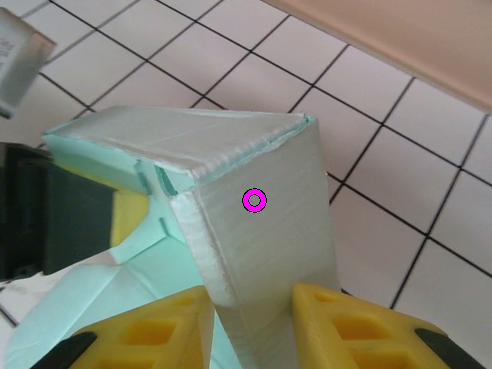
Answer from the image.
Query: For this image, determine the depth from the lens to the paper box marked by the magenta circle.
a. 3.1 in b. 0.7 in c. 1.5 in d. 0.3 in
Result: a. 3.1 in
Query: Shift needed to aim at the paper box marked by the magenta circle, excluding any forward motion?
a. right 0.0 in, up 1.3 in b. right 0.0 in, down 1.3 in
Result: a. right 0.0 in, up 1.3 in
